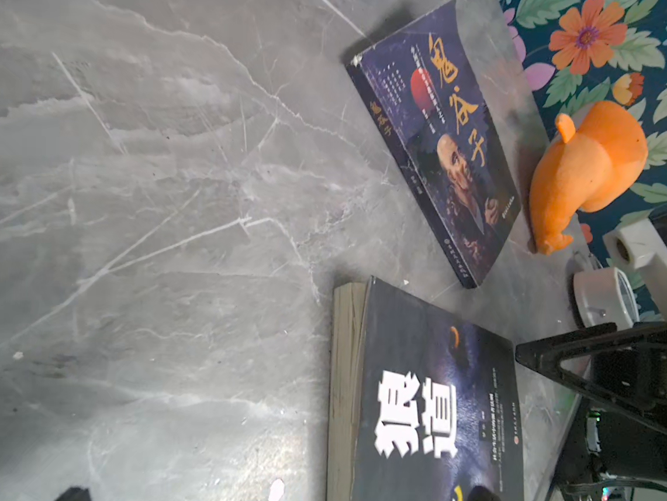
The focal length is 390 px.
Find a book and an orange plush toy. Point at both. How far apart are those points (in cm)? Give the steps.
Book: at (425, 411), depth ≈ 26.8 cm
Orange plush toy: at (593, 160), depth ≈ 45.1 cm
Gap in the image plane ≈ 34.0 cm
Depth gap = 45.1 - 26.8 = 18.3 cm
Total distance = √(gap in the image plane² + depth gap²) = √(34.0² + 18.3²) = 38.6 cm
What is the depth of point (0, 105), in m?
0.164
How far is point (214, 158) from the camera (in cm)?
22.3
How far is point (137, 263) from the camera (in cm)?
18.6
